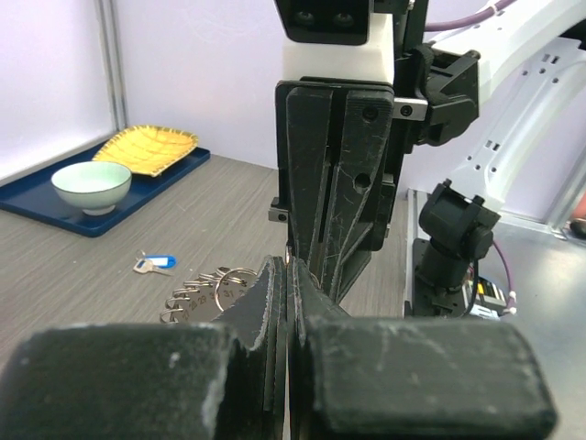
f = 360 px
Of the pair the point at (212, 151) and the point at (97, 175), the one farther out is the point at (212, 151).
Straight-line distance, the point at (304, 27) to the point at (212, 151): 72.6 centimeters.
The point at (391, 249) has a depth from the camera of 59.2 centimeters.
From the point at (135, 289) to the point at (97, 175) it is 24.6 centimeters.
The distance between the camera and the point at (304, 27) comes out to 17.0 centimeters.
